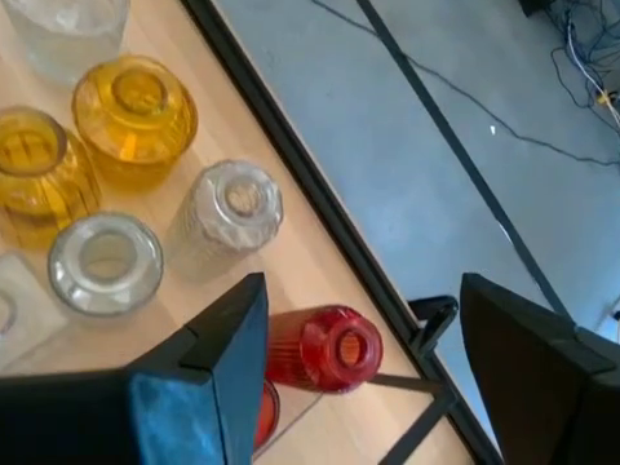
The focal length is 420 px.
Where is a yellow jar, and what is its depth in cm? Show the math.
Location: (134, 109)
Edges: (109, 63), (165, 176)
Apparent size = √((165 - 109)² + (176 - 63)²) = 126 px
Actual size ≈ 7.6 cm
Distance from the camera = focal length · actual size / apparent size = 420 · 7.6 / 126 = 25.3 cm
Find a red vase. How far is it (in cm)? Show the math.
Location: (323, 340)
Edges: (324, 306), (324, 392)
Apparent size = 392 - 306 = 86 px
Actual size ≈ 4.6 cm
Distance from the camera = focal length · actual size / apparent size = 420 · 4.6 / 86 = 22.5 cm
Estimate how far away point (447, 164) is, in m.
1.76
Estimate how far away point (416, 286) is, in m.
1.53
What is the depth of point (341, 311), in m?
0.24
